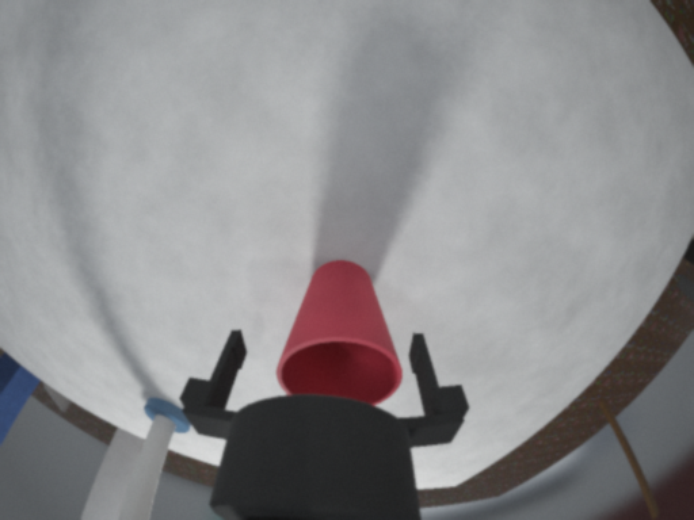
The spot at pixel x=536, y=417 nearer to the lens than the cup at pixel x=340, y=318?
No
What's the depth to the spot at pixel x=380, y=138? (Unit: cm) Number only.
19.0
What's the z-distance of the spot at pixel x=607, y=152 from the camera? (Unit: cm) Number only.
18.1
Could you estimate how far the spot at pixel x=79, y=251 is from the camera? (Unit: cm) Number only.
23.0
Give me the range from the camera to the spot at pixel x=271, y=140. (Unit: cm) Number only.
18.9
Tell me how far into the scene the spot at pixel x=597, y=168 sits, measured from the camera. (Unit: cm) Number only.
19.0
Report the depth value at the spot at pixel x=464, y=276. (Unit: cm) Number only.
24.8
